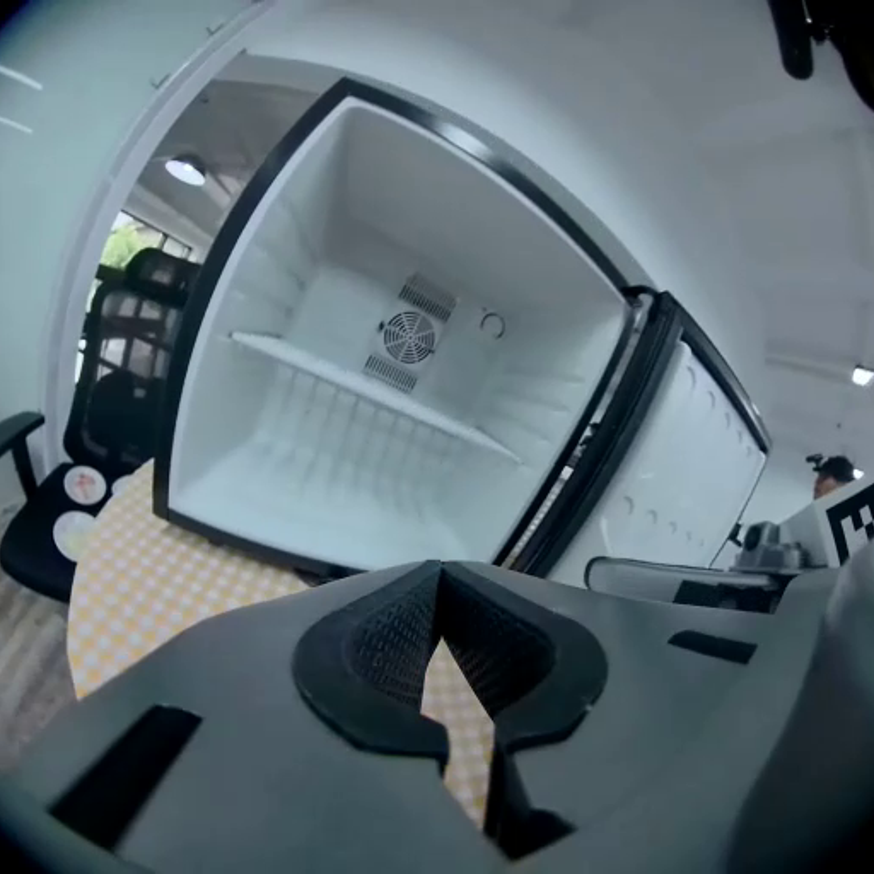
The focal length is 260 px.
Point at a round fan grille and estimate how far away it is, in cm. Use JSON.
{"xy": [407, 335], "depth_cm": 38.4}
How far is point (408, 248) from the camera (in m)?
0.350
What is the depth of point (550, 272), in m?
0.268
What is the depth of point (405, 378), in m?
0.414
